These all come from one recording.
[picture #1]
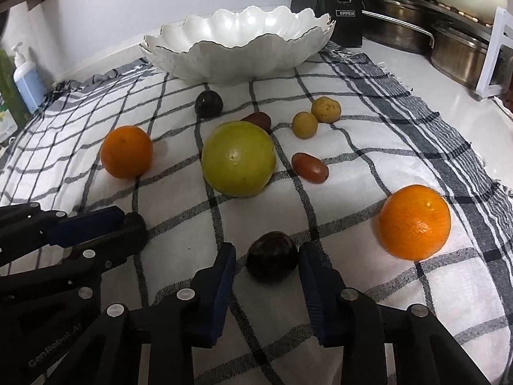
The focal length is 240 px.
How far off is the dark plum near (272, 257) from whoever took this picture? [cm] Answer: About 11.0 cm
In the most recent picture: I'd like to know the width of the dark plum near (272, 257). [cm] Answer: About 2.8 cm
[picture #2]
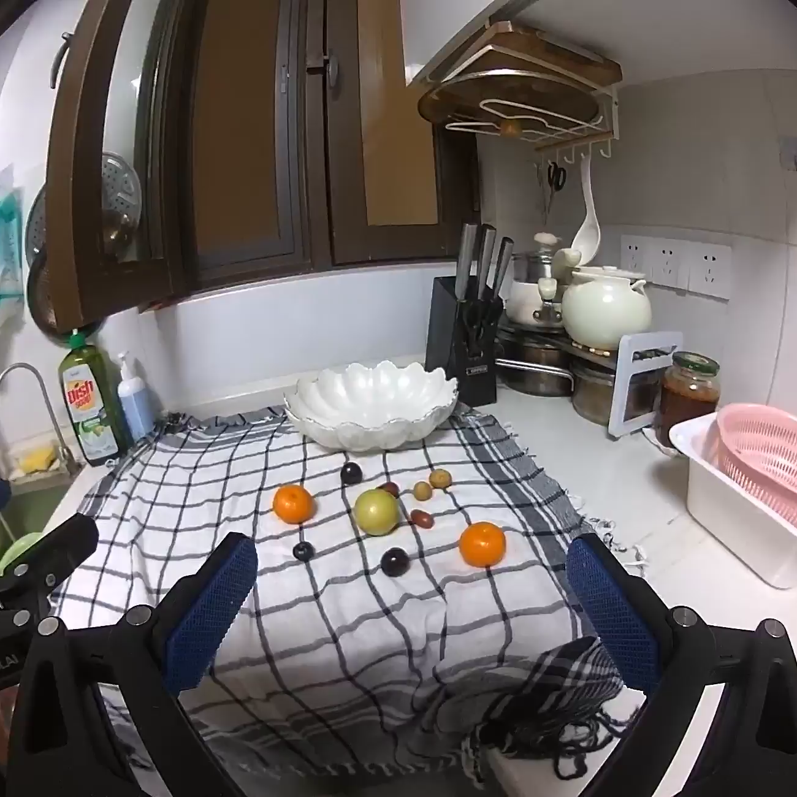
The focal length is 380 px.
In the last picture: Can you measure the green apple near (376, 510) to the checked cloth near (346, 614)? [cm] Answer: About 11.3 cm
